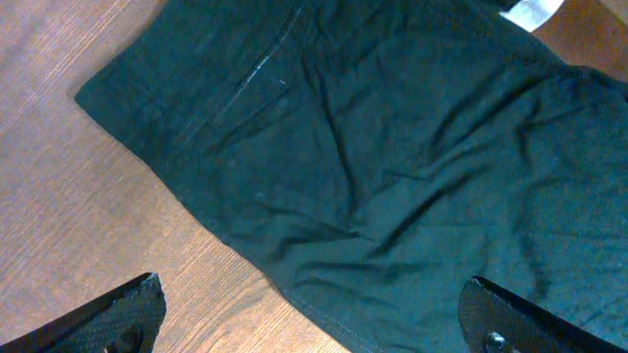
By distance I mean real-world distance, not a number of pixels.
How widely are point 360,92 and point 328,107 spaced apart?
33mm

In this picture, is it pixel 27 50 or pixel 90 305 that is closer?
pixel 90 305

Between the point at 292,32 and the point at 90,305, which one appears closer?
the point at 90,305

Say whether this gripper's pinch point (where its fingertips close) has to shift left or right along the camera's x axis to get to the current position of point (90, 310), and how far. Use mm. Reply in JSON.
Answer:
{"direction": "left", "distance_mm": 47}

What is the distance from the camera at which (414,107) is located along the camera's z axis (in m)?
0.296

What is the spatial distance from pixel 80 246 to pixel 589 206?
475 millimetres

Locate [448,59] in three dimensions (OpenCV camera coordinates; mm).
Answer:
(129, -109, 297)

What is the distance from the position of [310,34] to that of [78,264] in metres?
0.302

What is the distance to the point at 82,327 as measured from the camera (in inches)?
2.46

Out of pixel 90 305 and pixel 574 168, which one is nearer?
pixel 90 305

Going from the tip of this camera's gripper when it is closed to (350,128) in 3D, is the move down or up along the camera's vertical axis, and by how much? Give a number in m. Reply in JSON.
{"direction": "up", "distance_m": 0.078}

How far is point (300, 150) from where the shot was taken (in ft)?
0.961

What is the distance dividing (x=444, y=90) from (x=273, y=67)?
0.530 feet

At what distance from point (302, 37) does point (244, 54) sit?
5.6 centimetres

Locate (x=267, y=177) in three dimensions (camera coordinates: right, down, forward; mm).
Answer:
(-40, 2, 292)

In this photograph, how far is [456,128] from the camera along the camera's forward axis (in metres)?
0.296

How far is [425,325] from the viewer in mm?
291

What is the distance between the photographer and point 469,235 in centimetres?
29.4

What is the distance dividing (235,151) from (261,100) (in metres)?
0.053

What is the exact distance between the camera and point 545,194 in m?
0.296

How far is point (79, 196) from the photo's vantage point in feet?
0.955

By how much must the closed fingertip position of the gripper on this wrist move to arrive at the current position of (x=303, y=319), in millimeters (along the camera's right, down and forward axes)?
(-7, 98, 198)

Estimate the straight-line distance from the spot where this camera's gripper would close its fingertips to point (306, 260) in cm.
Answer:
20.1

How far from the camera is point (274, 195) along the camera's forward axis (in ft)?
0.957

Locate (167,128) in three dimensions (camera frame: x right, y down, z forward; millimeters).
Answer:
(-132, -43, 292)
